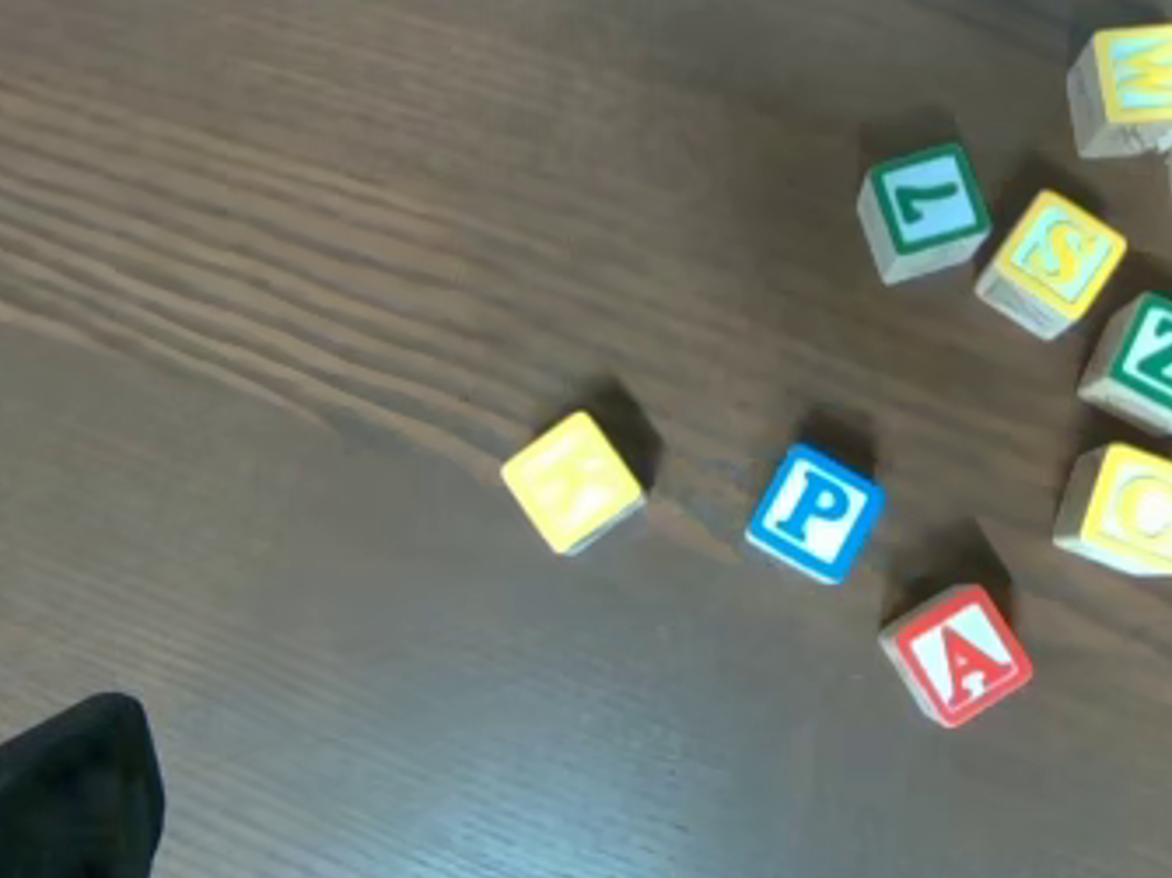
> Would a block dropped immediately to the image-left of the yellow block @ x=1145, y=57 crowd the space between the yellow block @ x=1145, y=57 and the yellow cube @ x=572, y=480?
Yes
> An arrow in the image starts at the yellow cube @ x=572, y=480 and ends at the yellow block @ x=1145, y=57. Ignoring vertical movement, which way does it point, right or left?
Right
